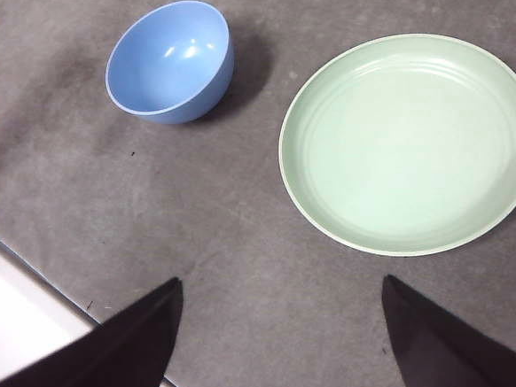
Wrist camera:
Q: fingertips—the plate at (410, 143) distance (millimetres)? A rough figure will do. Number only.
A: 251
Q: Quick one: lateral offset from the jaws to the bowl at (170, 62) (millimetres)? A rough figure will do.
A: left 123
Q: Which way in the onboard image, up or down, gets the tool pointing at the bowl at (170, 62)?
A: up
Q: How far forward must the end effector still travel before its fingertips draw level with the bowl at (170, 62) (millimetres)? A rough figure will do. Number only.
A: 361
